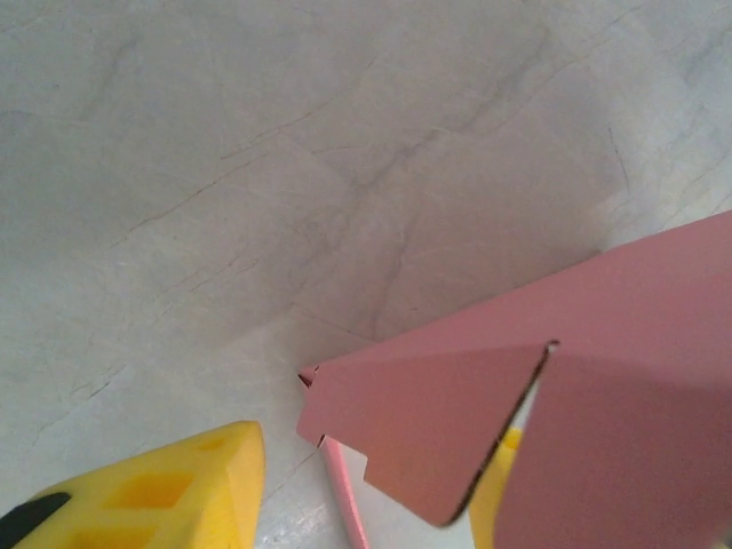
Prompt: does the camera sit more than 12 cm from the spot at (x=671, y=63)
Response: yes

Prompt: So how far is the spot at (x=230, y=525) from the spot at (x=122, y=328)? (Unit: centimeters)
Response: 12.4 cm

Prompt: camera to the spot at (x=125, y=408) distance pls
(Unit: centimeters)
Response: 17.2 cm

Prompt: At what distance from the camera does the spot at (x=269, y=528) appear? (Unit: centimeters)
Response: 19.1 cm

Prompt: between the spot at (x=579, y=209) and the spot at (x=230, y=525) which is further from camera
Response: the spot at (x=579, y=209)

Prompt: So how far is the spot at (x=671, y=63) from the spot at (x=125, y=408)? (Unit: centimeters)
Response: 37.1 cm

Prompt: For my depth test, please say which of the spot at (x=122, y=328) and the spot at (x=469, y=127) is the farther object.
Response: the spot at (x=469, y=127)

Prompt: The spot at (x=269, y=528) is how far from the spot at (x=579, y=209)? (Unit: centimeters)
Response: 23.2 cm

